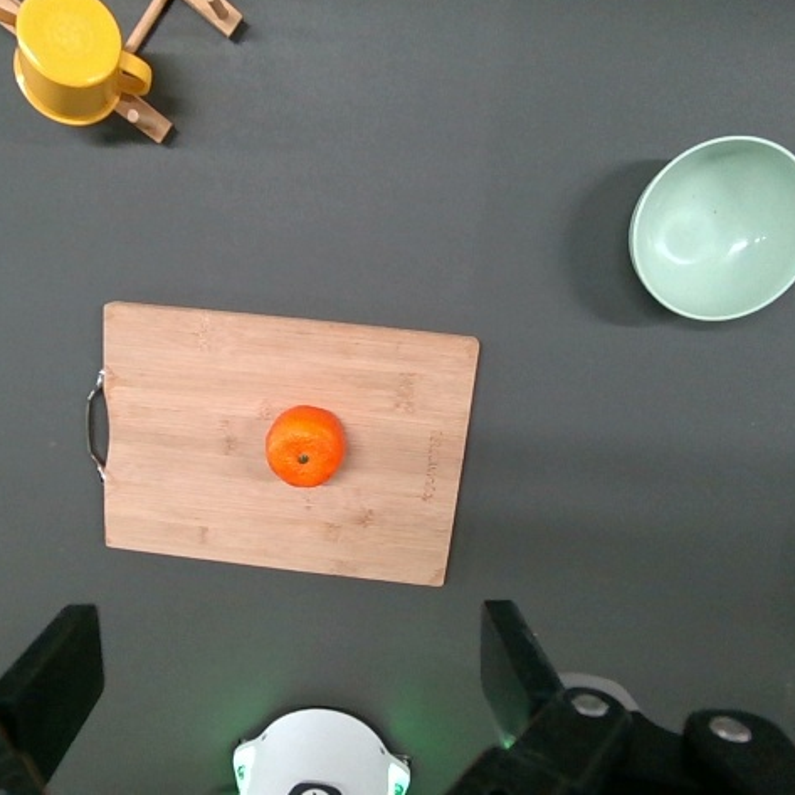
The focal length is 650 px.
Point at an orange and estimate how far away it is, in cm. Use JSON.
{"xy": [303, 447], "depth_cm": 53.7}
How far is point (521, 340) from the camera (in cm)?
56.8
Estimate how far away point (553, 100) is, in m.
0.519
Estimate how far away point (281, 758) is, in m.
0.644
